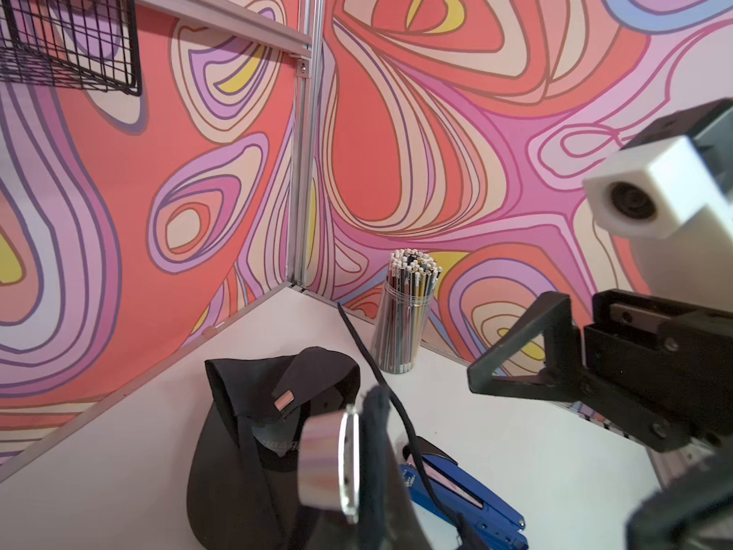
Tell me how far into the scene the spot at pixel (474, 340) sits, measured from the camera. 0.640 m
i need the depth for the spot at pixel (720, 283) 0.138 m
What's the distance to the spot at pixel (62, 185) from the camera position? 0.328 m
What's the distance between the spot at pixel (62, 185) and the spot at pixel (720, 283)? 0.532 m
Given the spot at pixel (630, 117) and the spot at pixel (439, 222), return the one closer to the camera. the spot at pixel (630, 117)
